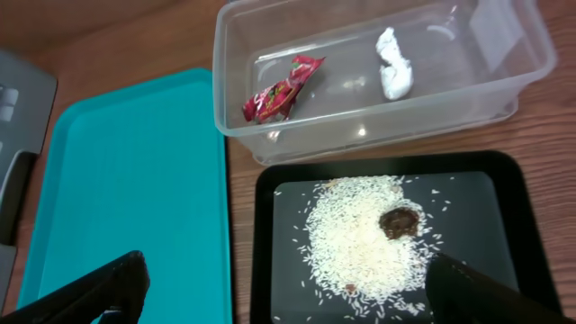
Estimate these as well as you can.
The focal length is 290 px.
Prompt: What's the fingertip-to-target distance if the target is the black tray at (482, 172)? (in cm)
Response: 31.3 cm

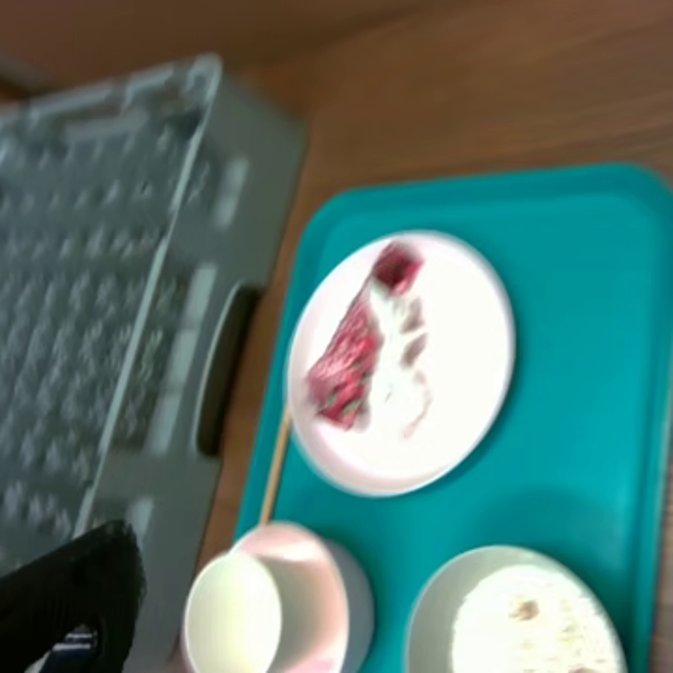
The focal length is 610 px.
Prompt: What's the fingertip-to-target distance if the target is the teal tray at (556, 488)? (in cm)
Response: 28.7 cm

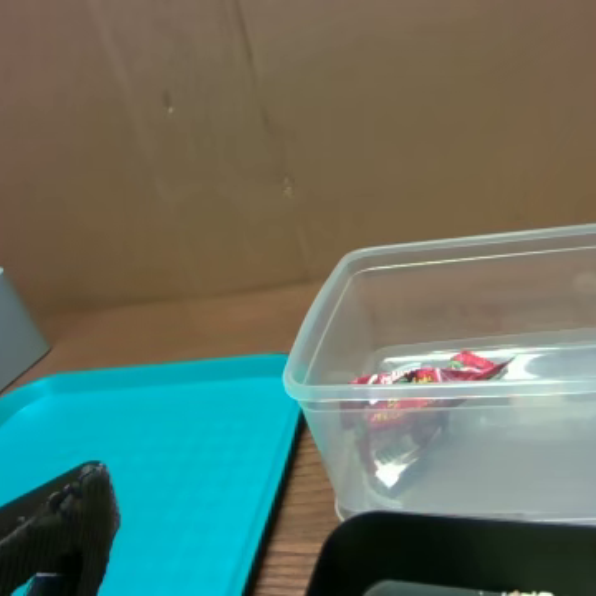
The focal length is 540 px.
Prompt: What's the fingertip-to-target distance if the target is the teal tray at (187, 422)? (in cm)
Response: 37.3 cm

